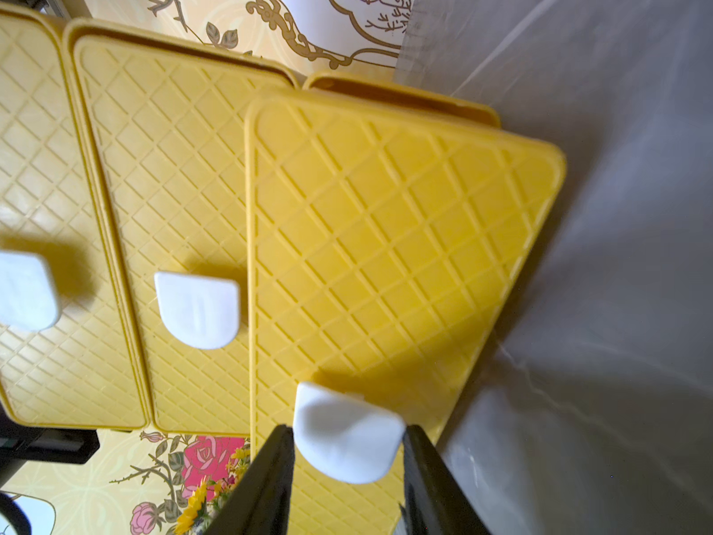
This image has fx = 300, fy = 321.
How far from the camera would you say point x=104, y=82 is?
Roughly 3.9 inches
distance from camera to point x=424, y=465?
Roughly 3.0 inches
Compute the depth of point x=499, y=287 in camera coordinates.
Roughly 3.3 inches
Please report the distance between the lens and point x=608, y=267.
Roughly 2.6 inches
